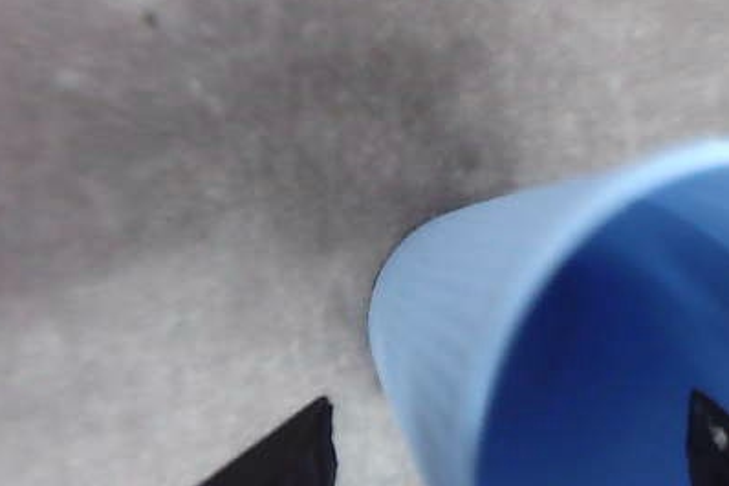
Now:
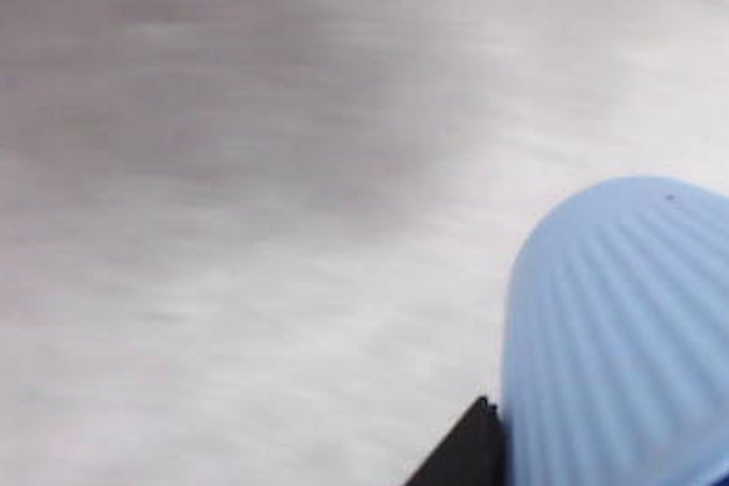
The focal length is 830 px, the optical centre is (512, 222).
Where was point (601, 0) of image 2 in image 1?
out of view
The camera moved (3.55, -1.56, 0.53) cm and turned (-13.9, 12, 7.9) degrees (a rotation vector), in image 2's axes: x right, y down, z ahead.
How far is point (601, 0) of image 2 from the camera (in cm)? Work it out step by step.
Same point in image 1: out of view, so can't triangulate
Depth ≈ 27.0 cm
